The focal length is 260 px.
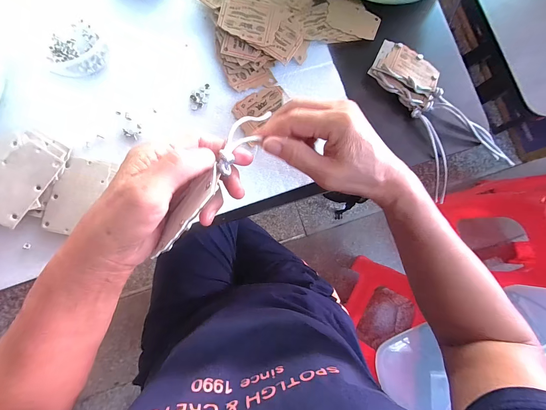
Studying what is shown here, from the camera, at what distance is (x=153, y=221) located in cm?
17.3

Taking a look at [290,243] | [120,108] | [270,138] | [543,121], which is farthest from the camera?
[543,121]

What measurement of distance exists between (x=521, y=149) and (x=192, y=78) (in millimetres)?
1639

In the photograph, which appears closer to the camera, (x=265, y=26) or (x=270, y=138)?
(x=270, y=138)

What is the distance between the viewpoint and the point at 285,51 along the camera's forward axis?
321 mm

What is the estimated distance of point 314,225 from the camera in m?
1.090

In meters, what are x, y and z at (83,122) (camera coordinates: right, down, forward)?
(-0.221, -0.096, 0.305)

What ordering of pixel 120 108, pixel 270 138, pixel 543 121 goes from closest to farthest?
pixel 270 138, pixel 120 108, pixel 543 121

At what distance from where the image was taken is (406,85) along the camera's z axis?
0.335m

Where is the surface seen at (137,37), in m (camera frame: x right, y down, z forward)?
(-0.170, -0.210, 0.328)

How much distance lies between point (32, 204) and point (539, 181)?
1.380 metres

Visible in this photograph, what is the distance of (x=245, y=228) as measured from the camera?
1.692 feet

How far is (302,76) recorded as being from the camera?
34.0 cm

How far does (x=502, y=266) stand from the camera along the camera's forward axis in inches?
45.06

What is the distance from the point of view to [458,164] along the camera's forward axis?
49.77 inches

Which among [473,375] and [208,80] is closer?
[473,375]

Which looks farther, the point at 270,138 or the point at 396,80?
the point at 396,80

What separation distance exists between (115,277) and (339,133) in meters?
0.208

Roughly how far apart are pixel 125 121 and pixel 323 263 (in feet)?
3.004

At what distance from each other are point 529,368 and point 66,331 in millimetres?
381

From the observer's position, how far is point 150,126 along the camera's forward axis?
310 millimetres

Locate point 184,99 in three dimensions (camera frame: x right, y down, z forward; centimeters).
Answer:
(-10.8, -12.9, 32.1)

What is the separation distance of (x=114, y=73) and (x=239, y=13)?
168mm
